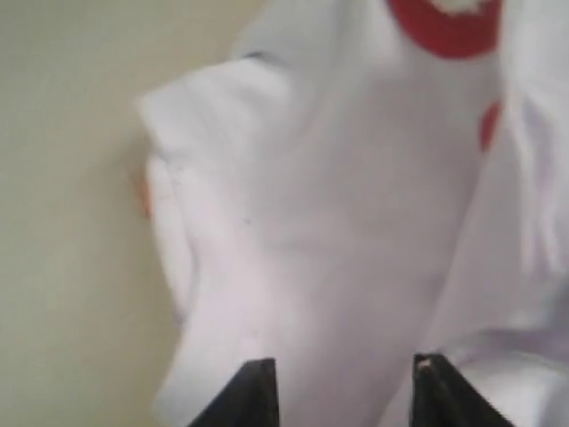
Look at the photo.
How far should the hand move laterally to line up with the rumpled T-shirt at (350, 228)? Use meters.
right: 0.003

Lateral offset direction of the small orange tag at (144, 196) relative to the TCP: left or right?
left

Along the approach direction, how far is the small orange tag at (144, 196) past the fingertips? Use meters. Just the number.
0.134

how far forward must the claw go to be level with the rumpled T-shirt at (350, 228)
Use meters. Just the number.
0.090

